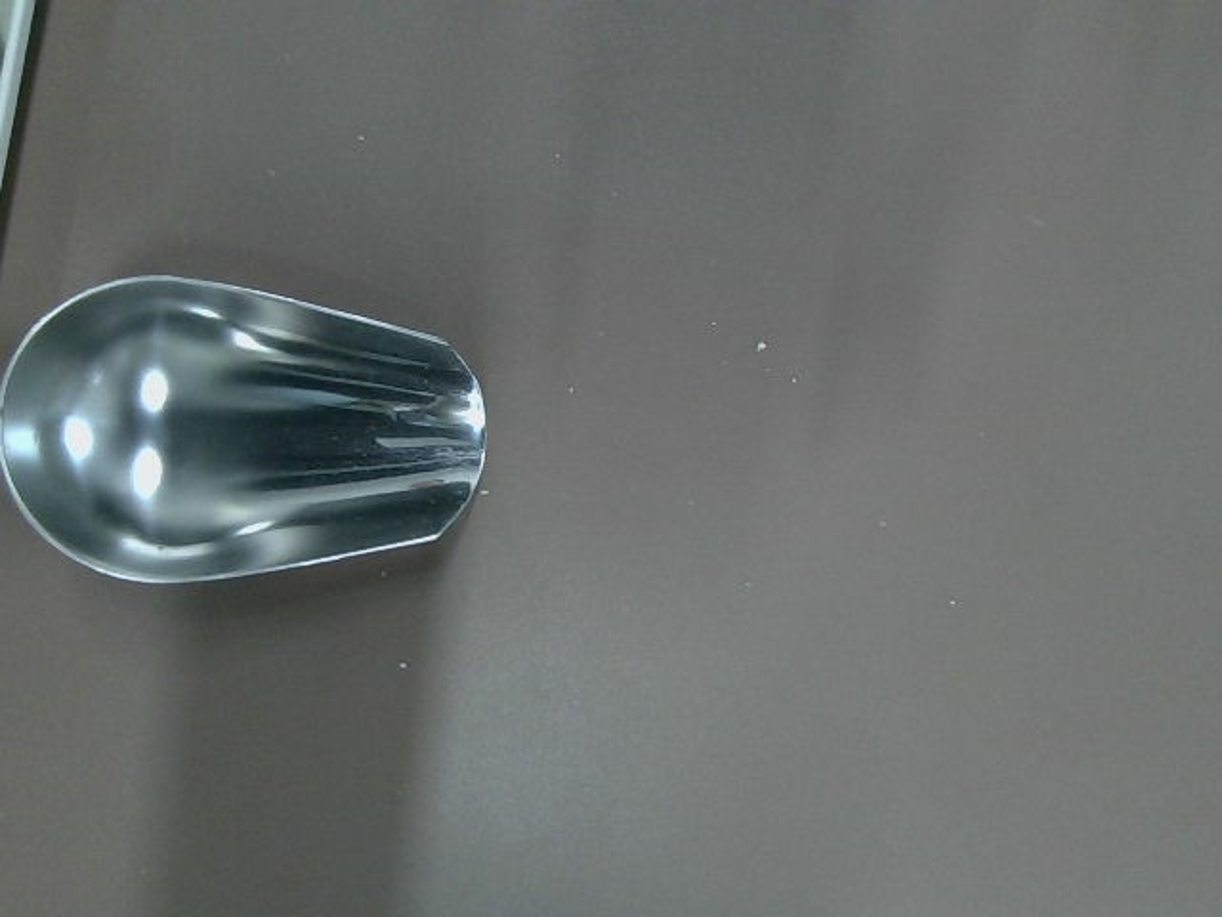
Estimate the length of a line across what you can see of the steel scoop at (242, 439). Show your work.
Real size ≈ 9.6 cm
Edge pixels: (242, 289), (242, 574)
Apparent size = 574 - 289 = 285 px
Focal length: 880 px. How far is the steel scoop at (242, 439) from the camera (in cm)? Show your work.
Distance from the camera = focal length · real size / apparent size = 880 · 9.6 / 285 = 29.6 cm
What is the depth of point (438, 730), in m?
0.332
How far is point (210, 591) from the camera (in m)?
0.325
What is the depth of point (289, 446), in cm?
30.9
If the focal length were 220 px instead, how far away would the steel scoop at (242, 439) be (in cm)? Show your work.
Distance from the camera = focal length · real size / apparent size = 220 · 9.6 / 285 = 7.4 cm
